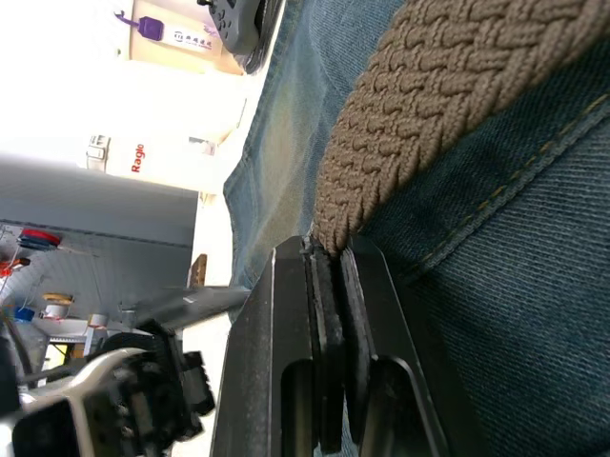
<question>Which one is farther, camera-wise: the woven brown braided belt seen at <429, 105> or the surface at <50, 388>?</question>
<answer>the surface at <50, 388></answer>
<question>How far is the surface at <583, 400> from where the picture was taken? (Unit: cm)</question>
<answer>about 6.5 cm</answer>
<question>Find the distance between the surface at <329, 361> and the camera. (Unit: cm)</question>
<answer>about 6.0 cm</answer>
